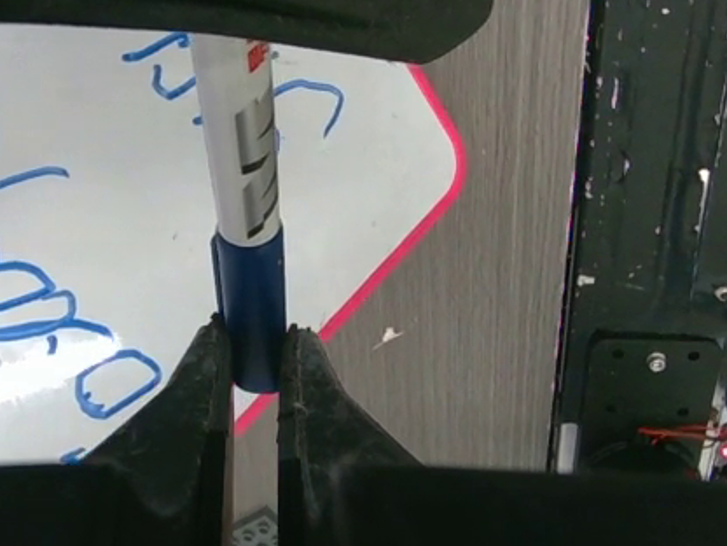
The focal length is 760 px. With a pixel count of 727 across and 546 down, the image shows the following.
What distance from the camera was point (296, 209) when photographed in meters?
0.337

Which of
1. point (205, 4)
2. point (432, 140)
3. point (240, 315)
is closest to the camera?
point (205, 4)

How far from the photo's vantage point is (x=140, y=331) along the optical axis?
0.978 feet

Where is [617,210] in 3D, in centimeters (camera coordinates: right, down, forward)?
(13.4, -3.4, 42.4)

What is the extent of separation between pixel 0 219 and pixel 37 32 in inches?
2.81

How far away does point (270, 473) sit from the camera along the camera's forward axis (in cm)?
53.2

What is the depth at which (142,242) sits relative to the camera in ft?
0.970

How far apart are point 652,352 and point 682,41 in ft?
0.581

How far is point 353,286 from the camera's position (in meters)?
0.359

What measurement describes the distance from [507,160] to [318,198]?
0.401ft

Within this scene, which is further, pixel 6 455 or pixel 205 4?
pixel 6 455

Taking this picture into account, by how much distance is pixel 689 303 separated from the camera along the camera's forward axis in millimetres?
447

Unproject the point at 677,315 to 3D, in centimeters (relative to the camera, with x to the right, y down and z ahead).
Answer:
(17.4, 2.4, 45.2)

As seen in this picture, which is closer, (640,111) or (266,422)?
(640,111)

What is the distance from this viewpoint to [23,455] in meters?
0.274

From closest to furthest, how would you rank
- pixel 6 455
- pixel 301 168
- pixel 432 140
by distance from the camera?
pixel 6 455
pixel 301 168
pixel 432 140

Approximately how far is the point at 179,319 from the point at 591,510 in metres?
0.287

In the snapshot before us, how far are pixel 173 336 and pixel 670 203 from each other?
10.72 inches

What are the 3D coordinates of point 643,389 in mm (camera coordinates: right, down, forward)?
(163, 68, 472)

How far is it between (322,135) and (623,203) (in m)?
0.177

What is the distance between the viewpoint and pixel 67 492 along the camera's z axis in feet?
0.108

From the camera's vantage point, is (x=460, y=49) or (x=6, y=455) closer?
(x=6, y=455)

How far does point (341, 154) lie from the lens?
13.76 inches
